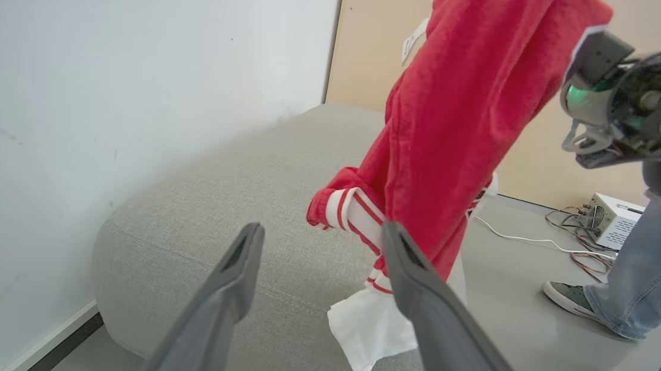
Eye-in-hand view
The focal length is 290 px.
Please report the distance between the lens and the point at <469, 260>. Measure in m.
1.031 meters.
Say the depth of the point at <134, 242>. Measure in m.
0.372 meters.
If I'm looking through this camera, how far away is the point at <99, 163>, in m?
0.485 meters.
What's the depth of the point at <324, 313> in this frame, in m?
0.328 meters.
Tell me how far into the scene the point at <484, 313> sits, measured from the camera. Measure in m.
0.814 meters.
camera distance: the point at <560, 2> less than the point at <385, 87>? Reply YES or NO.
YES.
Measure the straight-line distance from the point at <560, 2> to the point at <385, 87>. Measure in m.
1.469 meters.
